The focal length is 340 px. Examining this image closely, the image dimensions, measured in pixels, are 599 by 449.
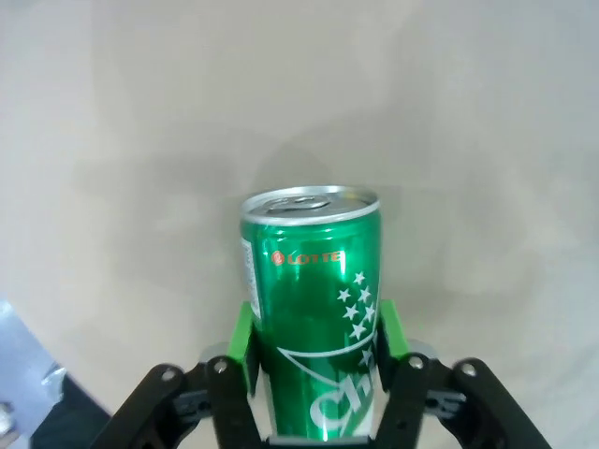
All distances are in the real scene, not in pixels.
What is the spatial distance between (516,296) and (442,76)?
0.12 metres

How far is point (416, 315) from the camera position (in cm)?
16.1

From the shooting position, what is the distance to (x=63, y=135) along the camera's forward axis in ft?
0.46

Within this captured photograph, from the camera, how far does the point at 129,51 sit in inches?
5.02

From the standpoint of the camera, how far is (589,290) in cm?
15.3

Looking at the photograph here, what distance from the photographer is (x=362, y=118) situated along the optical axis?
0.13m

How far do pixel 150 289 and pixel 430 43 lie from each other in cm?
17.8

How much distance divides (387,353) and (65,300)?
18.7cm

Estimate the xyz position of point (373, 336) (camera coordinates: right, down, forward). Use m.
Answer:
(0.029, 0.041, 0.126)

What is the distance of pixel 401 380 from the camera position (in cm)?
9.2

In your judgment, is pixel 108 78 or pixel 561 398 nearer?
pixel 108 78

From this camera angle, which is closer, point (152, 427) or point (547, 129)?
point (152, 427)

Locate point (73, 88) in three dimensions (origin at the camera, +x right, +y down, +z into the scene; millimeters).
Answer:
(-112, -71, 133)

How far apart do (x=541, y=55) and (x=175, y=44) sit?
170 mm

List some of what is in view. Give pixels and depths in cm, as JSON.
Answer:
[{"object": "green can", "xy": [311, 319], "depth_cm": 11.2}]

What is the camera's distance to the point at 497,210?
0.466 feet

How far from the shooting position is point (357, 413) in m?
0.13

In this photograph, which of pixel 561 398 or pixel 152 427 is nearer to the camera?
pixel 152 427
